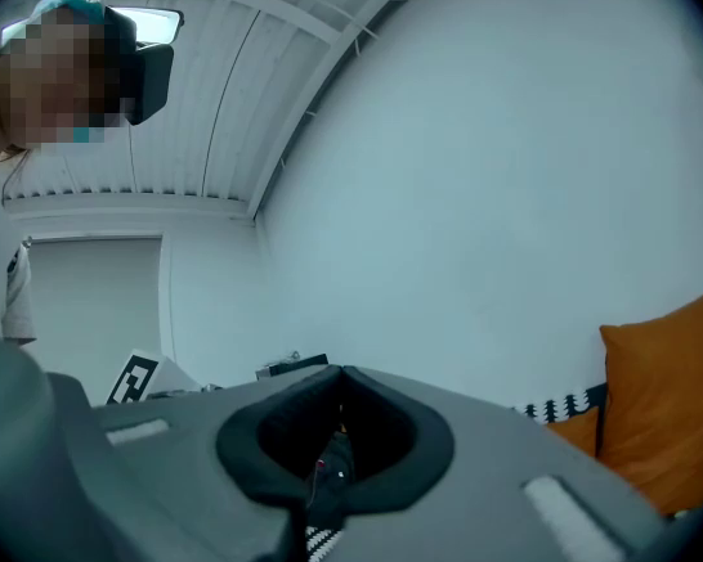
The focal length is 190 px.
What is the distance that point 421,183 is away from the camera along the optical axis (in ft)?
2.585

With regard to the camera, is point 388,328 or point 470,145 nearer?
point 470,145

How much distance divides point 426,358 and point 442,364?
73 mm

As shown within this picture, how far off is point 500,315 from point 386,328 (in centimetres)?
51.0

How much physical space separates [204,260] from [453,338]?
7.589 feet

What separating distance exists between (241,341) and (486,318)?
6.371 ft

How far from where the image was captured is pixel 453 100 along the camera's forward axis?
2.023 feet

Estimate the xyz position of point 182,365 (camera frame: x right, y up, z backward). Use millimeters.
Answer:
(-1562, -820, -1388)

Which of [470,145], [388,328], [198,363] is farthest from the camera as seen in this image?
[198,363]

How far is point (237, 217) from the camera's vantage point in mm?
2119

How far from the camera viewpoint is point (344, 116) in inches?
44.51

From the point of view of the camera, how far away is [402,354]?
889 millimetres

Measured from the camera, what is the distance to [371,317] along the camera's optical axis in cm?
102.2

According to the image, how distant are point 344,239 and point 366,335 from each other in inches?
22.59

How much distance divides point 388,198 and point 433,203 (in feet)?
0.810

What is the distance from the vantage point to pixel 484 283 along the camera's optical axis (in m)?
0.637

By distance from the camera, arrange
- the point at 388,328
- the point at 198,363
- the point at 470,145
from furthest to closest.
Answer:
the point at 198,363 > the point at 388,328 > the point at 470,145

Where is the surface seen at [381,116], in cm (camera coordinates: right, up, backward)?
(18.6, 95.0, -90.9)

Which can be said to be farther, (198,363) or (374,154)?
(198,363)

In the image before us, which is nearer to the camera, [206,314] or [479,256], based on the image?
[479,256]

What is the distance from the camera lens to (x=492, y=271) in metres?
0.616

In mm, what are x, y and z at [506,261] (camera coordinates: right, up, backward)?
(539, 60, -578)

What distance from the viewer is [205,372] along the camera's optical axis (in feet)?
4.809
